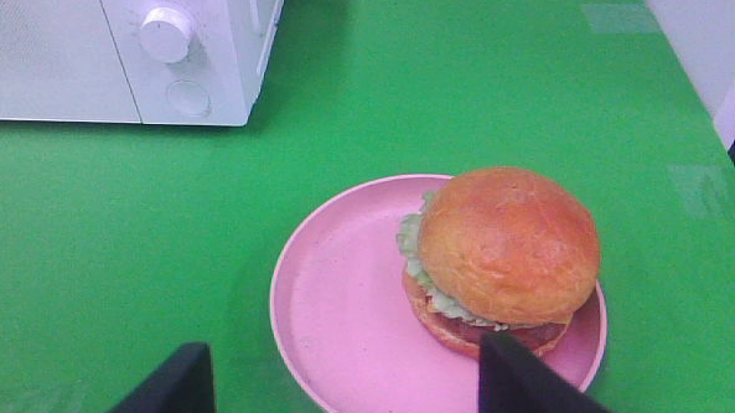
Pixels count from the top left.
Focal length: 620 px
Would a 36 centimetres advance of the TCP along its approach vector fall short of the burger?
Nope.
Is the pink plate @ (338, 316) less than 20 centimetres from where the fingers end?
Nope.
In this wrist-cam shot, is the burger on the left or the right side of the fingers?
Right.
